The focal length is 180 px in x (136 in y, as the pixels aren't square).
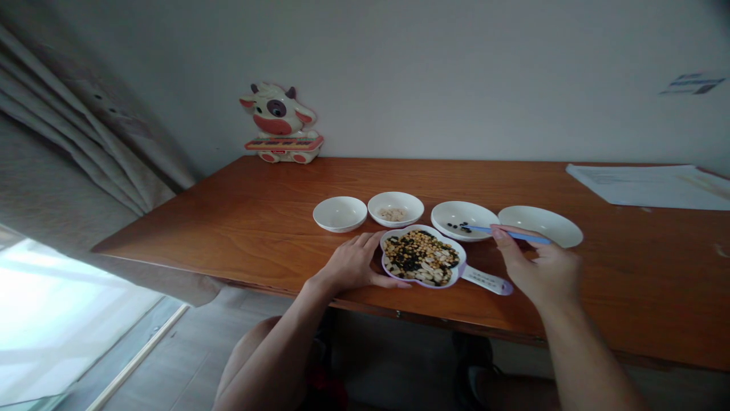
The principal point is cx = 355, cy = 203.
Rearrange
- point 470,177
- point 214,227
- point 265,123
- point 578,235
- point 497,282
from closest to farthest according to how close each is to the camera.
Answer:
1. point 497,282
2. point 578,235
3. point 214,227
4. point 470,177
5. point 265,123

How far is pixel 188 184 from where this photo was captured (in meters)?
0.63

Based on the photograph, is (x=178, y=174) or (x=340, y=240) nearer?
(x=340, y=240)

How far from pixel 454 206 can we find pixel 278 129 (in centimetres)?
63.7

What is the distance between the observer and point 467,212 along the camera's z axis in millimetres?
369

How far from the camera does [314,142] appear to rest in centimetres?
61.0

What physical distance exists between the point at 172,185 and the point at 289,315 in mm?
688

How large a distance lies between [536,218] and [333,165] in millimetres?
602

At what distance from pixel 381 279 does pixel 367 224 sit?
0.15 meters

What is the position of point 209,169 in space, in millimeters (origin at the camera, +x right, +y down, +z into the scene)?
(-629, -197, 761)

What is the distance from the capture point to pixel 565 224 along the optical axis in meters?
0.31

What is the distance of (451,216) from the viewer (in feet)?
1.24

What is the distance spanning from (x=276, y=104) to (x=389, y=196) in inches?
20.17

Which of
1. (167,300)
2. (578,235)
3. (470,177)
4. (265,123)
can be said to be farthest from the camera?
(167,300)

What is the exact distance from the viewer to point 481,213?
0.36 m

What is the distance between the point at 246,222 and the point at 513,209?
0.61m

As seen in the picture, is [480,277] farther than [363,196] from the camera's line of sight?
No

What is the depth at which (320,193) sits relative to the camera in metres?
0.54

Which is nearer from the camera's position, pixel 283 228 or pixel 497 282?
pixel 497 282

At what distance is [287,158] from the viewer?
0.69m

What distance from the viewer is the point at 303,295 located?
26.6 cm

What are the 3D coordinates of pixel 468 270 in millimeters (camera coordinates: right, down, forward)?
(175, 135, 273)

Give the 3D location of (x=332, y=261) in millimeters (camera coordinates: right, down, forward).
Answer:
(-40, 132, 314)
